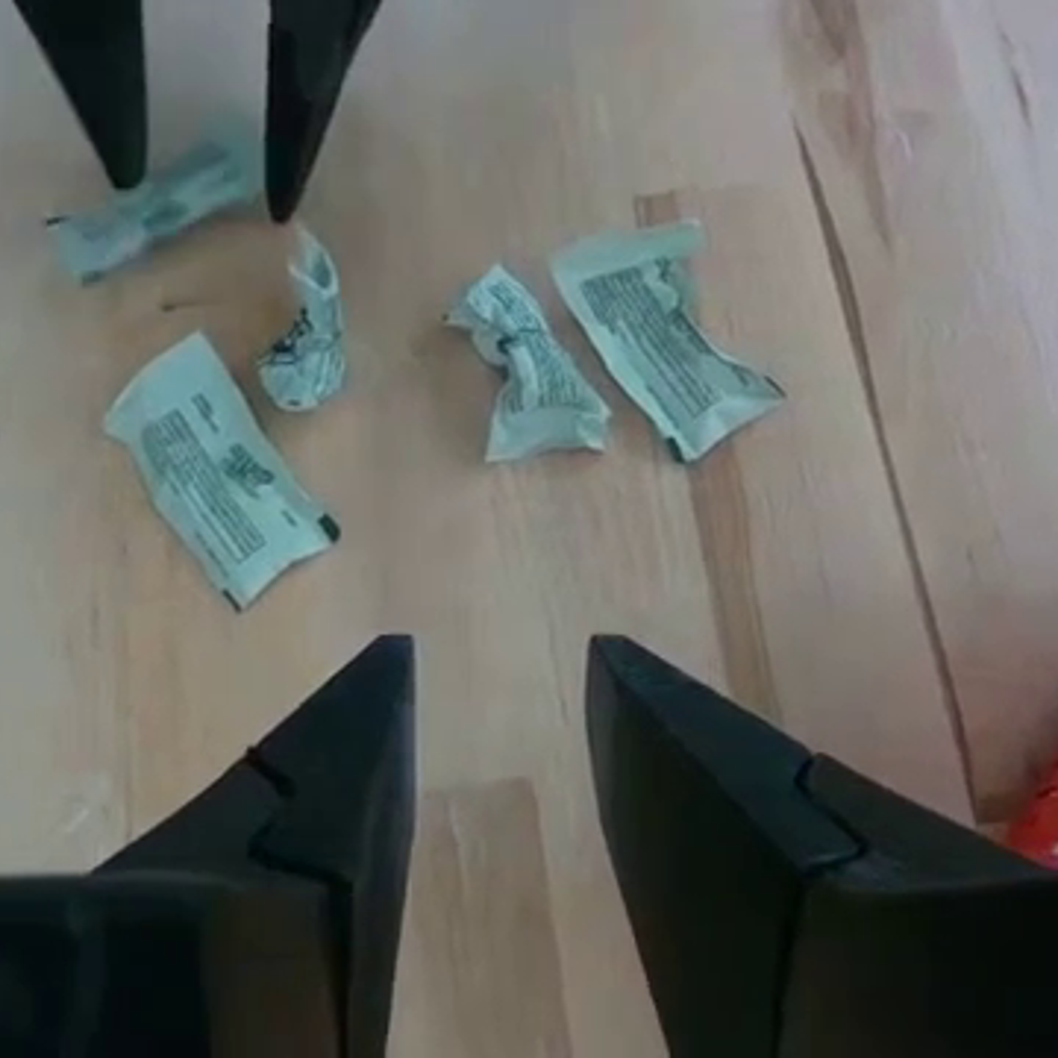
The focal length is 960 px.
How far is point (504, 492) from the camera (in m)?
0.22
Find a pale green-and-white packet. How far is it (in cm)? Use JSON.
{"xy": [700, 392], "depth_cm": 21.4}
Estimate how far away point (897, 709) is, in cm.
19.6
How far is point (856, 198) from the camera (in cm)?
22.9
